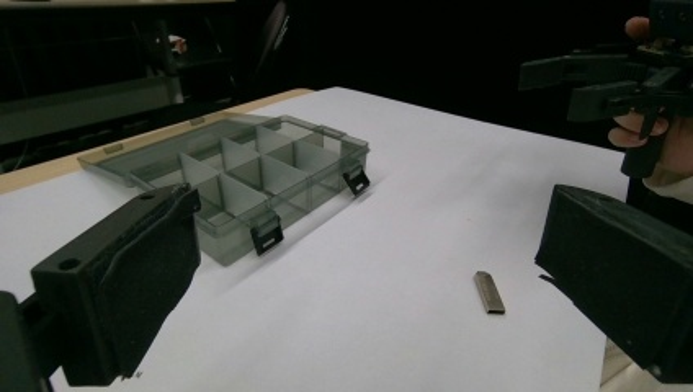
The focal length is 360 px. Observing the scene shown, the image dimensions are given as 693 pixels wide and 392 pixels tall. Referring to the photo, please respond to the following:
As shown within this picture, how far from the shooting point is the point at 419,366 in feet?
0.693

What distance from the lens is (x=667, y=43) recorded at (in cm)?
28.3

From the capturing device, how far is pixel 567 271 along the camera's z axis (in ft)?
0.272

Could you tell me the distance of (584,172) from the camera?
0.442m

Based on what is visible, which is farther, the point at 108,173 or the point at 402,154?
the point at 402,154

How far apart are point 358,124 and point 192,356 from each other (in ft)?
1.329

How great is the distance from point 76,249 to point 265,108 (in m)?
0.550

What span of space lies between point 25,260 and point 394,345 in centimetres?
28.3

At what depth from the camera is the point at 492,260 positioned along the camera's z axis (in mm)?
295

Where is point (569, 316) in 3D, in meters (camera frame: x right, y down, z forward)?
(0.157, 0.084, 0.248)

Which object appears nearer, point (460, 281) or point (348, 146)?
point (460, 281)

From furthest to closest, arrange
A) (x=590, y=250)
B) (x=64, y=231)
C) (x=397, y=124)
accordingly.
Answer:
(x=397, y=124) > (x=64, y=231) > (x=590, y=250)

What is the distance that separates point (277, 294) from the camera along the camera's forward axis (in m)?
0.253

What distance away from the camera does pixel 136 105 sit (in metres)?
1.490

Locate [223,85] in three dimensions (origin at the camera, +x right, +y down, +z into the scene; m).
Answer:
(-0.714, -0.639, 2.045)

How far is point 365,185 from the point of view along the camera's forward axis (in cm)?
36.8

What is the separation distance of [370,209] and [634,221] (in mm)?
279

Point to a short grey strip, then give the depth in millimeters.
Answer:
(489,291), 258 millimeters
